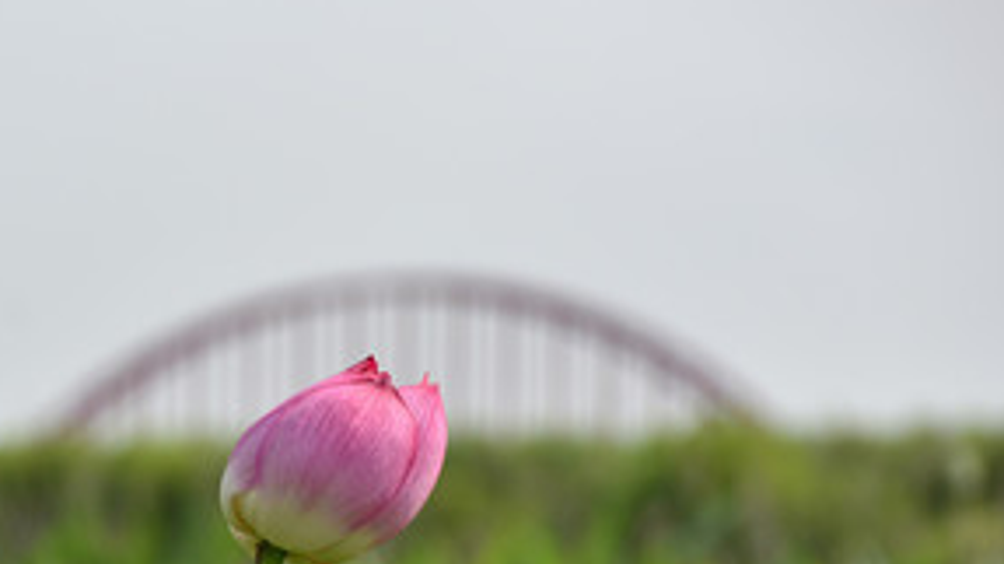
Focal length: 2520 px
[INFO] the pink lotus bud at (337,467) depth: 1241 millimeters
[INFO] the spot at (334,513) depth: 1244 millimeters
